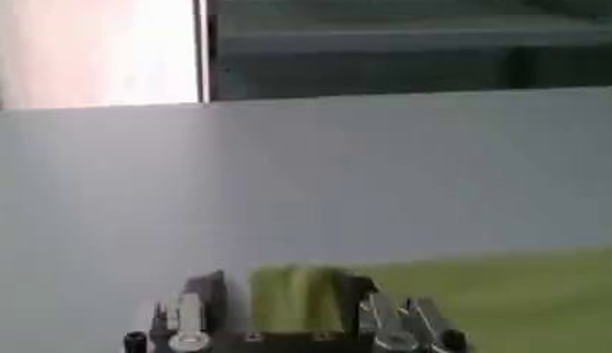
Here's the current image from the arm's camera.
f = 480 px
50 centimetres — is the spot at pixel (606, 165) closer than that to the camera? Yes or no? yes
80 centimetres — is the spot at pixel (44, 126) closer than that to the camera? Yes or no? yes
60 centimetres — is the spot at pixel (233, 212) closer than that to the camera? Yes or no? yes
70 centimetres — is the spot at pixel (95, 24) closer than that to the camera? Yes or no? no
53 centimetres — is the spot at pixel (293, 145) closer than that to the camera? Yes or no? yes
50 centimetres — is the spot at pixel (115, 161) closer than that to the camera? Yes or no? yes
